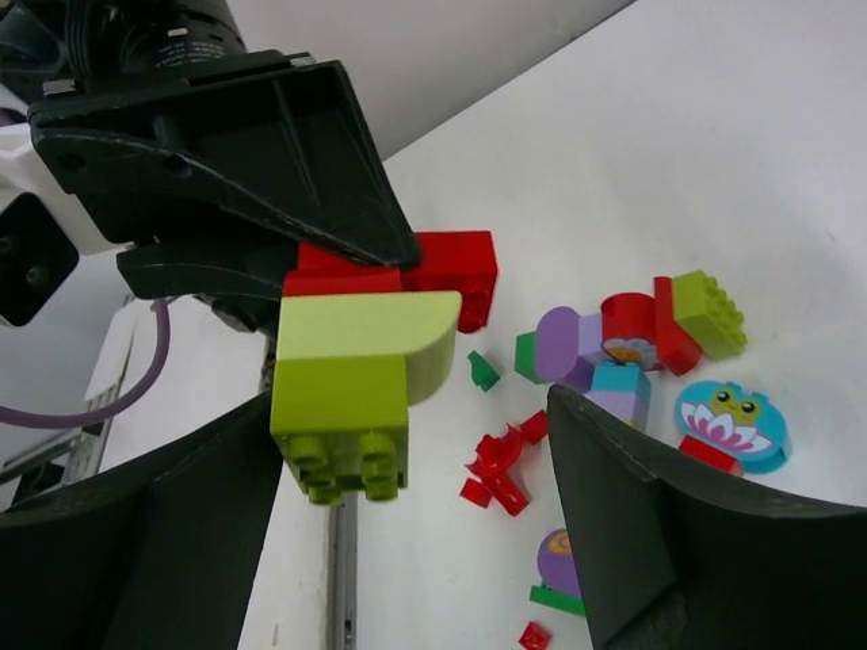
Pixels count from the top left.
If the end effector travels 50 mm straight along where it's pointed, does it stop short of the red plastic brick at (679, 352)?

yes

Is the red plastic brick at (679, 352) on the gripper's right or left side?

The red plastic brick at (679, 352)? right.

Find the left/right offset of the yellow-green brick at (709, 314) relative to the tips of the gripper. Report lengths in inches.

Best guess: 6.7 in to the right.

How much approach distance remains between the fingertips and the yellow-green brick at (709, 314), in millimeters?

129 mm ahead.

